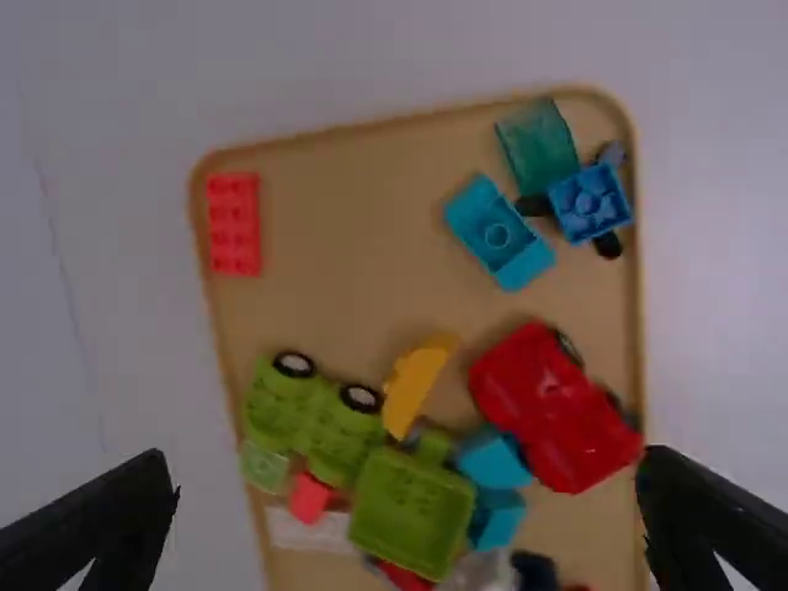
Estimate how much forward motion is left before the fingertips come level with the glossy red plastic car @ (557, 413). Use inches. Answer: I'd say 5.5 in.
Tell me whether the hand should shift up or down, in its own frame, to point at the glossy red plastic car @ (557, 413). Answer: It's down in the gripper's frame.
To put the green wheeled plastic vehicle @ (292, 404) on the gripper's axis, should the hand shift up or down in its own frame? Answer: You'd move down.
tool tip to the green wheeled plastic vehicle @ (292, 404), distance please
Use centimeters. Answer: 22.7 cm.
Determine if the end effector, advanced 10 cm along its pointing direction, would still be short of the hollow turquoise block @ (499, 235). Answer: Yes.
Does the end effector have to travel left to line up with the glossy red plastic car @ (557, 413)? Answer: No.
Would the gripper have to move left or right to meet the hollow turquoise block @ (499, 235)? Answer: Right, as far as I can tell.
